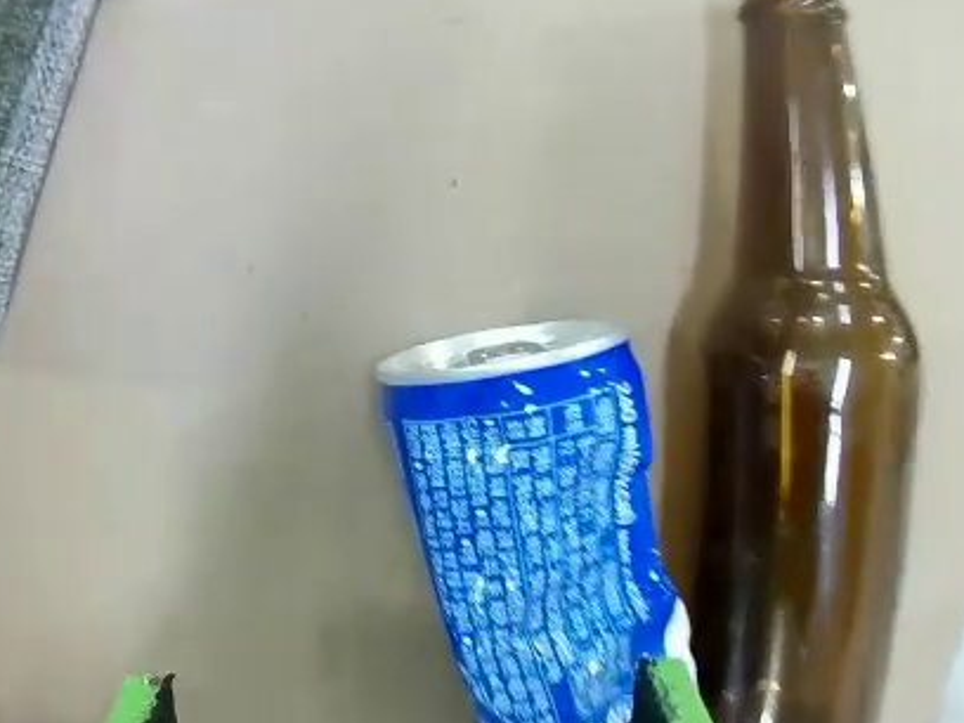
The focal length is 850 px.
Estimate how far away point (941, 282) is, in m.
0.211
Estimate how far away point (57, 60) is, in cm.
16.2
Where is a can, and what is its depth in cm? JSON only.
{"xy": [539, 603], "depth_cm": 15.6}
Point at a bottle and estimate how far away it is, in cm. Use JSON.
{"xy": [787, 379], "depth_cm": 16.3}
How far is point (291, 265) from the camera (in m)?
0.183
